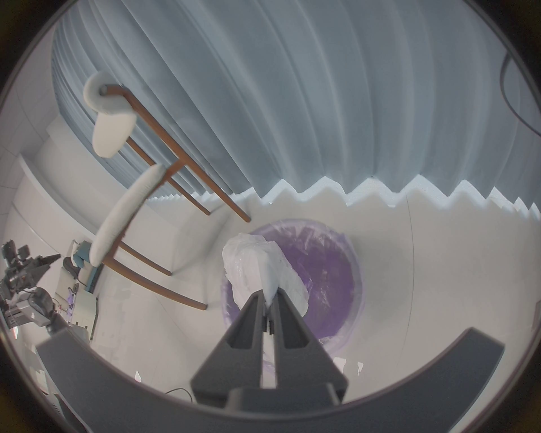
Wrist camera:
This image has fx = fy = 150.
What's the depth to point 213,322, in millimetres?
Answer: 452 millimetres.
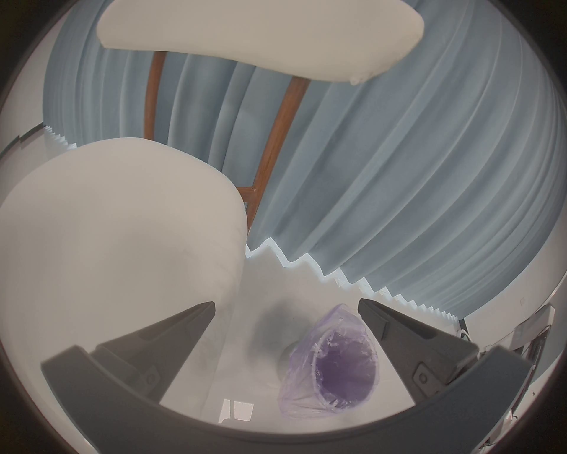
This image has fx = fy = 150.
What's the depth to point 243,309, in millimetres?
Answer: 500 millimetres.
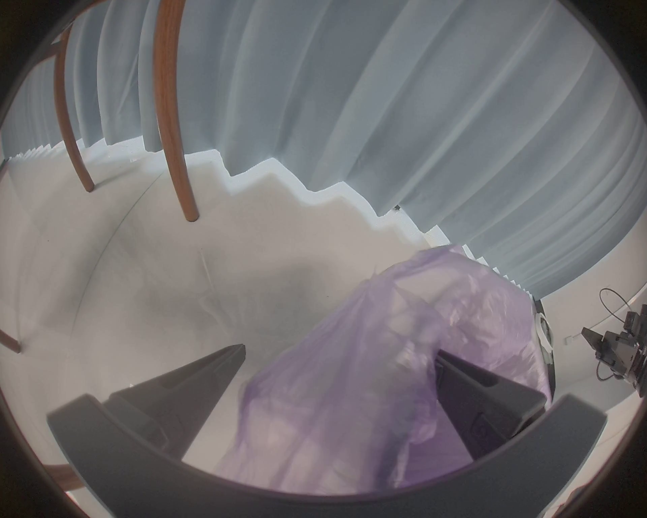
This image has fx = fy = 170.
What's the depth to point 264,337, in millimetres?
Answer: 244 millimetres.
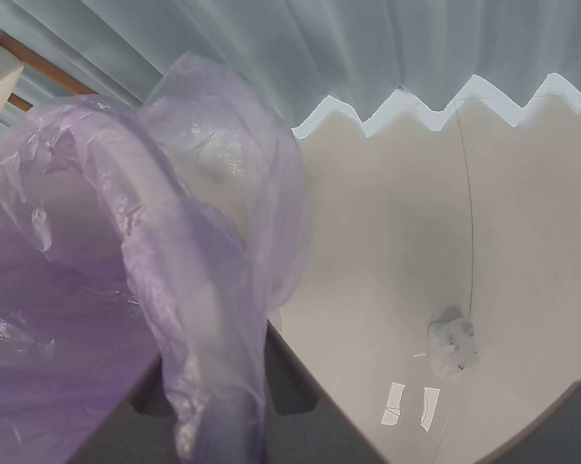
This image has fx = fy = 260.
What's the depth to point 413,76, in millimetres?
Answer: 505 millimetres.
